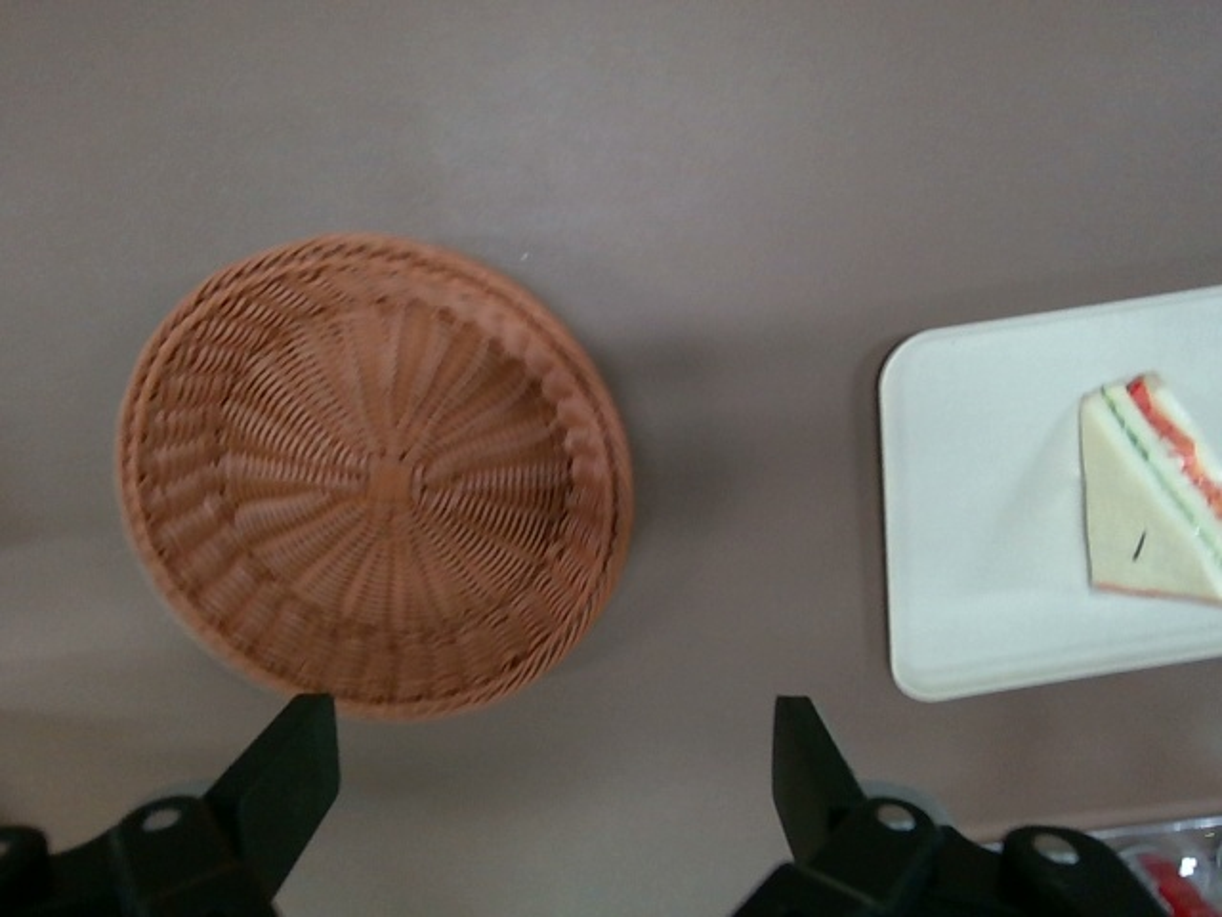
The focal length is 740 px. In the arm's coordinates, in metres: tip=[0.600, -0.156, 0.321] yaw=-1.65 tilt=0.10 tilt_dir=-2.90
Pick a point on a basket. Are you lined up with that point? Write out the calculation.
Basket: pixel (375, 476)
Where the gripper would land: (577, 431)
Gap right in the image ≈ -0.128 m
Gap up in the image ≈ -0.031 m
Image right, in the arm's axes = (cos(yaw), sin(yaw)) = (cos(-1.65), sin(-1.65)) = (-0.079, -0.997)
Image up, in the arm's axes = (-sin(yaw), cos(yaw)) = (0.997, -0.079)
Move = gap right × image right + gap up × image up = -0.128 × (-0.079, -0.997) + (-0.031) × (0.997, -0.079) = (-0.021, 0.130) m
New position = tip + move = (0.600, -0.156) + (-0.021, 0.130) = (0.579, -0.026) m
Length of the move = √((-0.021)² + 0.130²) = 0.132 m
Lined up (within 0.02 m)? 0.132 ≥ 0.02, so no
